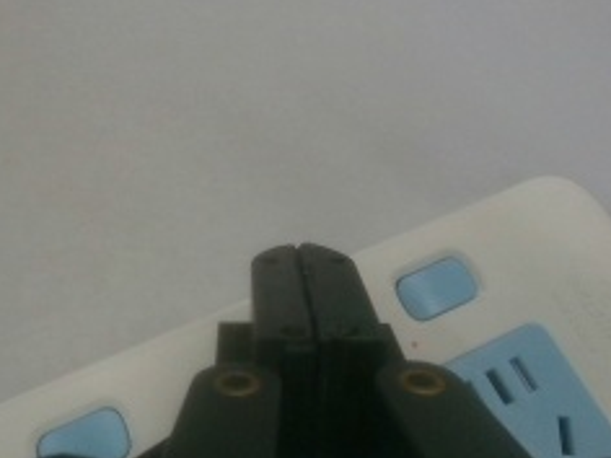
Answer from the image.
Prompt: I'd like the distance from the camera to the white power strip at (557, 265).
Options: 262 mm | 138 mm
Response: 138 mm

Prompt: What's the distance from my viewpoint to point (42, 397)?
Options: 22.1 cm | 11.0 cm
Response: 11.0 cm

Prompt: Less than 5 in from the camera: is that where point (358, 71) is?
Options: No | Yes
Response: No

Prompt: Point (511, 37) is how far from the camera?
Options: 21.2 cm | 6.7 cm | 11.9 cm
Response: 21.2 cm

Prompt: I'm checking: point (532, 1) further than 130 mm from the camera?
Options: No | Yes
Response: Yes

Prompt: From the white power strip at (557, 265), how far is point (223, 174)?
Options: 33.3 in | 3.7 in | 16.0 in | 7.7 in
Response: 3.7 in

